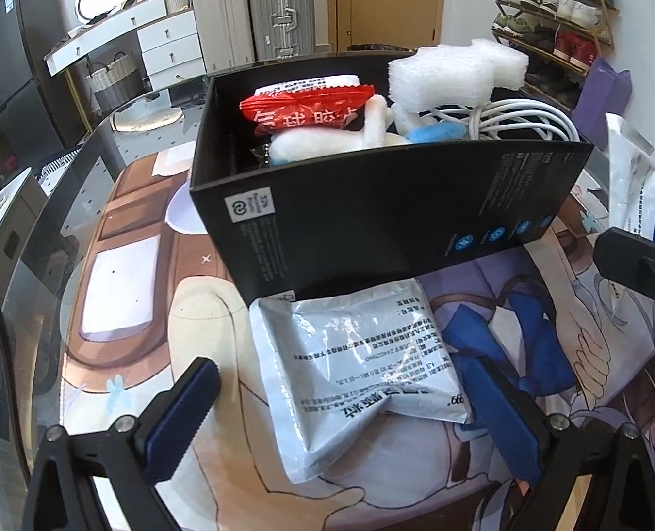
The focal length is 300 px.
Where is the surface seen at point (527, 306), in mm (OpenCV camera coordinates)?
(102, 21, 127)

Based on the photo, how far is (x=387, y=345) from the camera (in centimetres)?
11.2

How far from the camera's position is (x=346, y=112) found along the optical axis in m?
0.125

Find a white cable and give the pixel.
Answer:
(525, 121)

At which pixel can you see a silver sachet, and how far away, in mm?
(360, 368), 109 mm

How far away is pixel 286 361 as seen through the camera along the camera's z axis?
107 millimetres

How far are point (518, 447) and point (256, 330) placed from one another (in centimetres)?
10.1

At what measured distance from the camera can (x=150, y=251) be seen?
0.159m

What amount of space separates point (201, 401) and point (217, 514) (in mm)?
49

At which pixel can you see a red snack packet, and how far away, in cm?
(307, 109), 12.3 cm

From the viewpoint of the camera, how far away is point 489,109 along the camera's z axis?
4.93 inches

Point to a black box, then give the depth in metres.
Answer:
(384,203), 0.095 metres

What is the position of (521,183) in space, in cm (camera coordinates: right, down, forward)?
(8.3, -3.6, 10.6)

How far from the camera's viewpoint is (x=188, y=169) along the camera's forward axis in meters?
0.208

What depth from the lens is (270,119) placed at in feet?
0.413

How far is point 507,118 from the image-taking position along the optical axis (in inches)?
4.85

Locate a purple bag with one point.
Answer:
(608,92)

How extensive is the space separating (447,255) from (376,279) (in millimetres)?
36

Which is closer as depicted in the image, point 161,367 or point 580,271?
point 161,367

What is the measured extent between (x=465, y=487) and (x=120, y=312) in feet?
0.605

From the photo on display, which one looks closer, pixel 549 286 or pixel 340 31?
pixel 549 286
